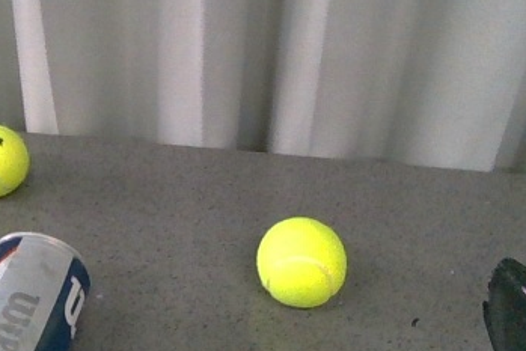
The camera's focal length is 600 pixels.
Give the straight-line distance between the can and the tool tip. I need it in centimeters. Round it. 30 cm
